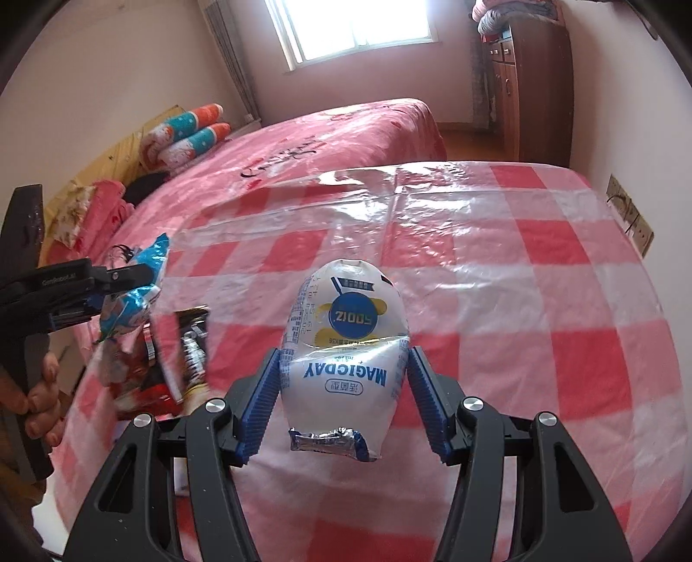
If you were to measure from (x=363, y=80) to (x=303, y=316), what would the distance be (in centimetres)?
255.2

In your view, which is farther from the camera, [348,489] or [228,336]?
[228,336]

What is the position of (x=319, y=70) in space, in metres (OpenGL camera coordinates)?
(-0.275, 2.027, -1.887)

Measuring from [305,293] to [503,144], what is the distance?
6.338 feet

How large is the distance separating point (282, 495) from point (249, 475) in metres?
0.023

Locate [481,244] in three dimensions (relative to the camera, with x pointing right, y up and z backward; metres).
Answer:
(0.100, 0.032, -0.181)

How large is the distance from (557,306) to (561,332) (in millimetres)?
19

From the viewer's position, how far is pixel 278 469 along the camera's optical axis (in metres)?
0.113

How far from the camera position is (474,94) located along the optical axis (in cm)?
157.9

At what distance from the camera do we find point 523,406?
102 mm

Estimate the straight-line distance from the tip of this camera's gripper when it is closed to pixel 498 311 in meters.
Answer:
0.092

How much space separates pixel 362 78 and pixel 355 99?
22.5 centimetres

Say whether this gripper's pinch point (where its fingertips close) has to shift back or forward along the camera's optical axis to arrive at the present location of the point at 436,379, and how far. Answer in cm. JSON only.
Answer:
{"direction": "back", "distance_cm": 4.3}

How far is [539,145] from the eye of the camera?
3.062 feet

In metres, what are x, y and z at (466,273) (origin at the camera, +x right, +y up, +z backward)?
(0.079, 0.009, -0.168)

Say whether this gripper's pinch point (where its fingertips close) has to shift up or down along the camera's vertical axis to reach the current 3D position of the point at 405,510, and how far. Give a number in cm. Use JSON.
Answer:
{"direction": "down", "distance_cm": 6.4}

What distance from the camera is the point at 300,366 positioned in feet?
0.332

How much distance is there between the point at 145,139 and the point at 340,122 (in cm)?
156.5

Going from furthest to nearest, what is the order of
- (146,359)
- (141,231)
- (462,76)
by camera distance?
(462,76), (141,231), (146,359)

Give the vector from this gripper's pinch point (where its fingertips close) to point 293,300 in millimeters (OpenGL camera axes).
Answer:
(-42, 26, -67)

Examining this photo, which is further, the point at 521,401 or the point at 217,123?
the point at 217,123

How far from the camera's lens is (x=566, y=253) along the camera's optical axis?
0.492 feet

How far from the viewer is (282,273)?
0.223 m

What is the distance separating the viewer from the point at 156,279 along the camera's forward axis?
0.180 metres

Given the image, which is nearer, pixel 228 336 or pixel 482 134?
pixel 228 336

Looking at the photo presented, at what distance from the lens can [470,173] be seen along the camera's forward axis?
0.831 feet

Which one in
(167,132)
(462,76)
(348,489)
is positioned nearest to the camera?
(348,489)
